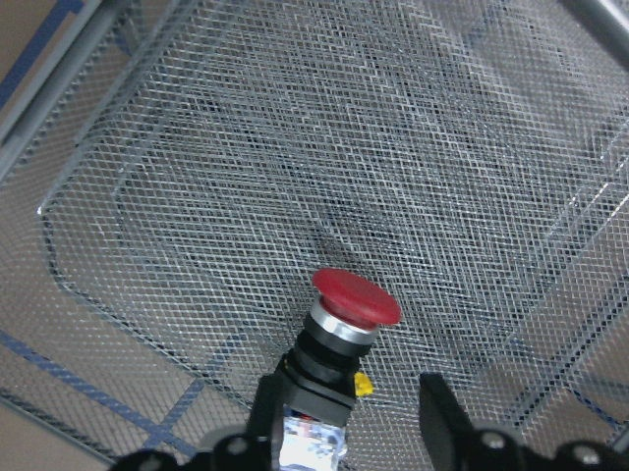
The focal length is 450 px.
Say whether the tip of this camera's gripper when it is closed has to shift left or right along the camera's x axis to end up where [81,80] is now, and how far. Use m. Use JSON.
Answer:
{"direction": "left", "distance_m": 0.109}

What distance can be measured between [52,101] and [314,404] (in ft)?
0.571

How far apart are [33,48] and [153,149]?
0.449ft

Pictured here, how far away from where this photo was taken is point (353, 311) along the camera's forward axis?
22.1cm

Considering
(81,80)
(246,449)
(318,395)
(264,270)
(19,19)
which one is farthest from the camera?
(19,19)

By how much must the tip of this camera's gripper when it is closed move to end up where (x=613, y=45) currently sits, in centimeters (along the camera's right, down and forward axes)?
(9.4, -12.7, 0.1)

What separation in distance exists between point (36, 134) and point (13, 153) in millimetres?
12

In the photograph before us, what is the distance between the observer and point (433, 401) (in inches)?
5.47

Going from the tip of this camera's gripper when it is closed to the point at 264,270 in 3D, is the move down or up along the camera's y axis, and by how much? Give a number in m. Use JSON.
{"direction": "up", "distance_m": 0.040}

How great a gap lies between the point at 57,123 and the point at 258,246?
0.354 feet

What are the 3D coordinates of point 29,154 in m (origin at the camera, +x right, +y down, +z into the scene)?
(-0.121, -0.033, 0.189)

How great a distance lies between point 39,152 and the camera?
7.67 inches

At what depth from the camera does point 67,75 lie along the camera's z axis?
0.177 m

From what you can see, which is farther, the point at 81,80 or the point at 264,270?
the point at 264,270

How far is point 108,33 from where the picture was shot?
185 millimetres

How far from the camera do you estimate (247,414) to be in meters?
0.284

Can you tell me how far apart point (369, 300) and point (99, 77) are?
16.0 cm

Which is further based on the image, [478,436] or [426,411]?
[426,411]

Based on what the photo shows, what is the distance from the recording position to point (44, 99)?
0.569ft

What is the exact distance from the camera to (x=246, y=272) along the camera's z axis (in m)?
0.243

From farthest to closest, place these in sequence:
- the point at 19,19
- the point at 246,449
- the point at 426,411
the point at 19,19
the point at 426,411
the point at 246,449

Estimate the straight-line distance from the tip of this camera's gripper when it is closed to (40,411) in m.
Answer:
0.132

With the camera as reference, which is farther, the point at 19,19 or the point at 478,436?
the point at 19,19

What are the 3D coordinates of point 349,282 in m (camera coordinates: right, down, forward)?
(0.015, 0.026, 0.234)

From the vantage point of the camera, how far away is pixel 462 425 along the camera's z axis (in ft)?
0.395

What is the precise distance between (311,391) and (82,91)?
6.71 inches

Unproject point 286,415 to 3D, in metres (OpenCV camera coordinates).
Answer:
(-0.016, 0.087, 0.215)
